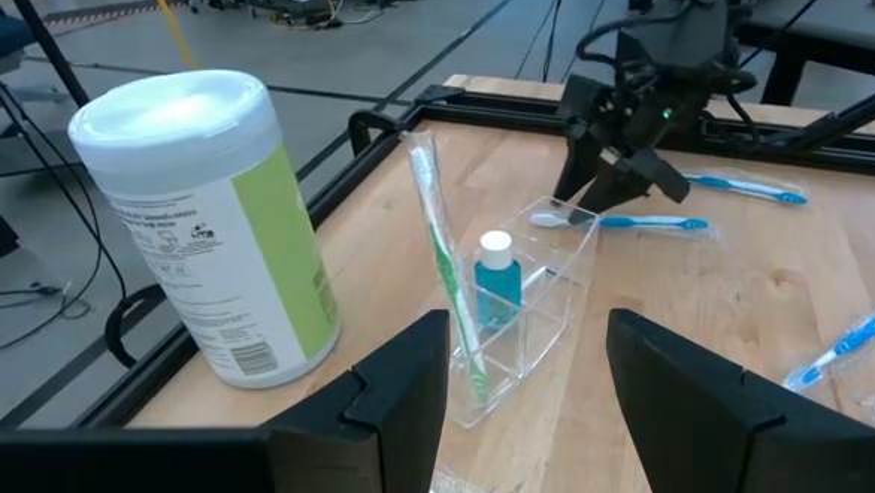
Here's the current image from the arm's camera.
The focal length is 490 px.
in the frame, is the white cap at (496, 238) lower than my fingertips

no

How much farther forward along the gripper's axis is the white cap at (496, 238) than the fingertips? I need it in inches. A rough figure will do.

9

